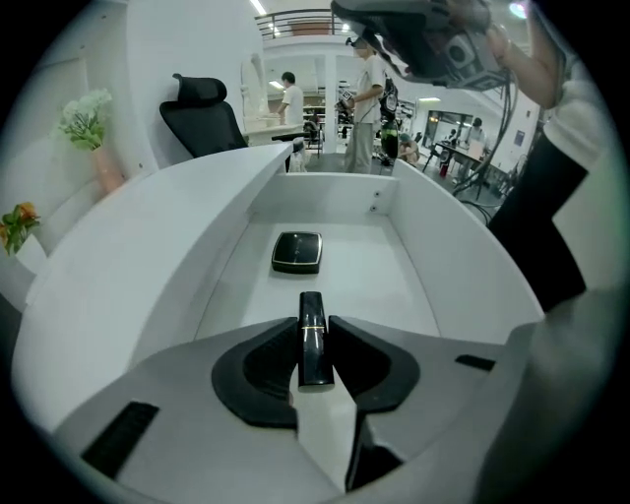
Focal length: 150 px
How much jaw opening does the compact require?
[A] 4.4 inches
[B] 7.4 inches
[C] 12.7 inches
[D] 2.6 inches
[D] 2.6 inches
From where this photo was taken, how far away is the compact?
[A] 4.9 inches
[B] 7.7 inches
[B] 7.7 inches
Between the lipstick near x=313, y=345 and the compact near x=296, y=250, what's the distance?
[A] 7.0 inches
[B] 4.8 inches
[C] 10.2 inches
[B] 4.8 inches
